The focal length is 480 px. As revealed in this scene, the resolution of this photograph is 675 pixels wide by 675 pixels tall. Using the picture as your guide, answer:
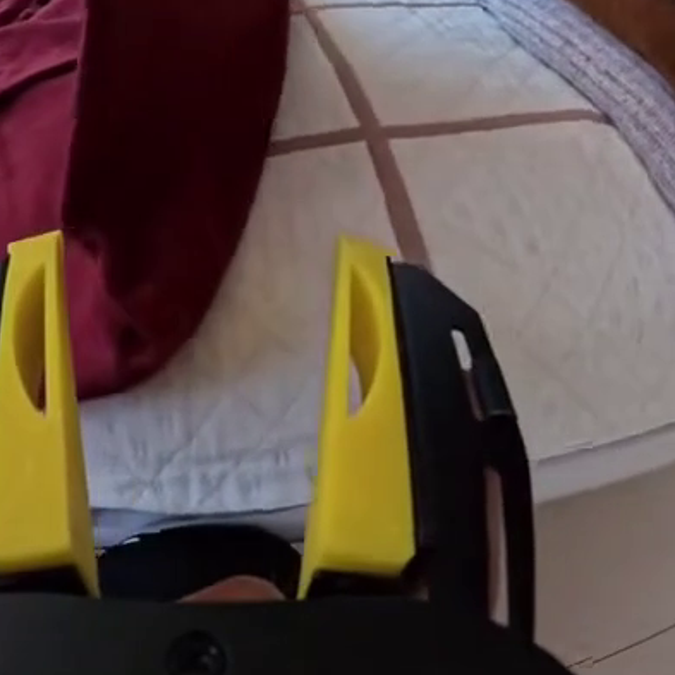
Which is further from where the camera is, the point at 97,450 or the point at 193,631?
the point at 97,450

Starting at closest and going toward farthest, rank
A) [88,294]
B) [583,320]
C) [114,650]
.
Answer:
[114,650] → [88,294] → [583,320]

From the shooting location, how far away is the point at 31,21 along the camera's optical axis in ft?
1.150

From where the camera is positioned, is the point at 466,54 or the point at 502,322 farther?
the point at 466,54

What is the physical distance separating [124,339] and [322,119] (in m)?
0.187

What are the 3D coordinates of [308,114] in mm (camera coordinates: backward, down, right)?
(-291, -143, -14)

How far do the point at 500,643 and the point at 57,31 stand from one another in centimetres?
52.5

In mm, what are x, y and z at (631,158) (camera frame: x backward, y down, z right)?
(-280, -108, 199)

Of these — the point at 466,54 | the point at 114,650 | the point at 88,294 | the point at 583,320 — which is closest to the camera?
the point at 114,650

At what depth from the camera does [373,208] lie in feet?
0.833

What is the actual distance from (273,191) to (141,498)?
182mm

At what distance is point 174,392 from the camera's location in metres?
0.220

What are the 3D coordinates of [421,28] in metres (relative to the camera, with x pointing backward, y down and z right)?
(-0.373, -0.264, 0.088)

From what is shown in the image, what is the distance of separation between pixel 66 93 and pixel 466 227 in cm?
29.9

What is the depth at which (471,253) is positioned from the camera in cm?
24.5

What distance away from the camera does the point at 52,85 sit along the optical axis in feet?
0.978

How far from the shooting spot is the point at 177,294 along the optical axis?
215 millimetres

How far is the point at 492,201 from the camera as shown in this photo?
0.850ft

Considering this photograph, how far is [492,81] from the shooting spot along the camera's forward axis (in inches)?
12.69

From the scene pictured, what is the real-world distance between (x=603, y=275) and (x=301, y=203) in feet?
0.556

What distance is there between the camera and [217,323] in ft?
0.746

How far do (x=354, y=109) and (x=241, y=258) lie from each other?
0.137 m

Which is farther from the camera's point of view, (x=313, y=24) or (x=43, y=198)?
(x=313, y=24)
